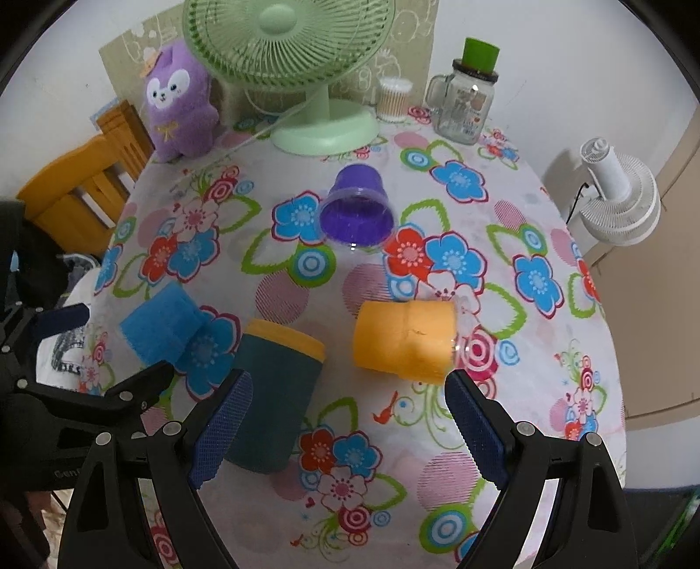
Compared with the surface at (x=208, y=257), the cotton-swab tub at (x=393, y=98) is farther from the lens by 2.7 inches.
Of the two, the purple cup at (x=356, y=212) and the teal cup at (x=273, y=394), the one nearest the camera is the teal cup.
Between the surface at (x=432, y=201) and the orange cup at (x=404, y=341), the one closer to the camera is the orange cup at (x=404, y=341).
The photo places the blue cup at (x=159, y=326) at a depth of 7.5 inches.
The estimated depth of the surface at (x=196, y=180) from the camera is 13.2 inches.
